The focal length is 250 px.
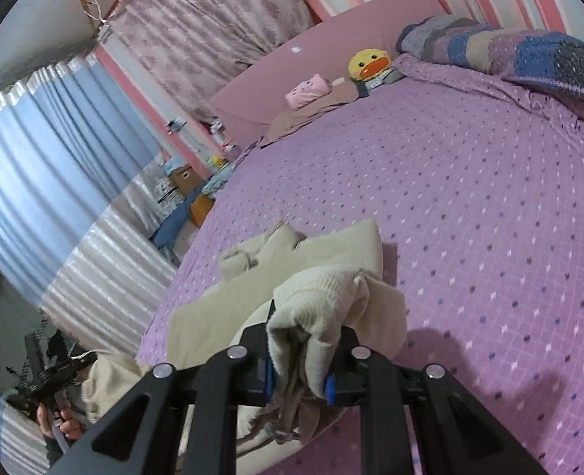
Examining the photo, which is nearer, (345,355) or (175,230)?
(345,355)

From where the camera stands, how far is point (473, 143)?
436mm

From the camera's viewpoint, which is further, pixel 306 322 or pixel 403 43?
pixel 403 43

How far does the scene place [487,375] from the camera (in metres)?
0.181

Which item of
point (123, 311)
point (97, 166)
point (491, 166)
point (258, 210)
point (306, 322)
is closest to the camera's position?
point (306, 322)

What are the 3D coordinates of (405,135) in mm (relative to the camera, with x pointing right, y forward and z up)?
(337, 639, 307)

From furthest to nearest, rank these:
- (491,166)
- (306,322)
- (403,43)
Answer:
(403,43)
(491,166)
(306,322)

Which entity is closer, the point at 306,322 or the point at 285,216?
the point at 306,322

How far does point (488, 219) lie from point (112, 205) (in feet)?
6.669

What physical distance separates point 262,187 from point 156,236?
54.33 inches

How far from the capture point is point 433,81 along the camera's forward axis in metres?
0.796

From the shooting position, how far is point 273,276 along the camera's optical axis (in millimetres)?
389

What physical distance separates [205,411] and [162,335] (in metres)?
0.762

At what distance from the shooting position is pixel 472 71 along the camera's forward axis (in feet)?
1.832

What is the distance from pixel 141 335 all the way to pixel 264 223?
4.302 feet

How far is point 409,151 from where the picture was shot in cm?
57.3

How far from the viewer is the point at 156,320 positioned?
0.766 metres

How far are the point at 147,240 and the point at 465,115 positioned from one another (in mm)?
1971

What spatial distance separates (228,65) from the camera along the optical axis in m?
1.551

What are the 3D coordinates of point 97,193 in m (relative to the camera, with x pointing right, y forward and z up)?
(-1.408, 1.355, 0.323)

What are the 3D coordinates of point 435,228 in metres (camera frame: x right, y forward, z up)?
(0.245, 0.375, 0.017)

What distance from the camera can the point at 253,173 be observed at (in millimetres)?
1237

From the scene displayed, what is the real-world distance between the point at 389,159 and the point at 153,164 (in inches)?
91.23
